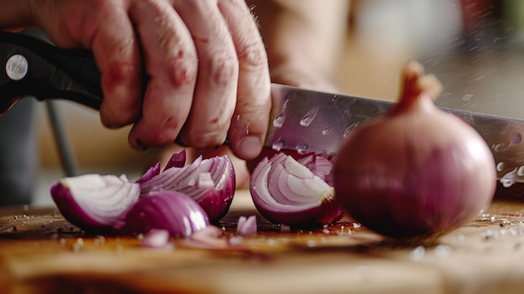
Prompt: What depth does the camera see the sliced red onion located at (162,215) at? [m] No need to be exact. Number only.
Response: 0.51

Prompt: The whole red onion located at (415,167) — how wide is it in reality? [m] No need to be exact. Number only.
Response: 0.08

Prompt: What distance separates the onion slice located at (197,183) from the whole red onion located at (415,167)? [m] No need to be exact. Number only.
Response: 0.14

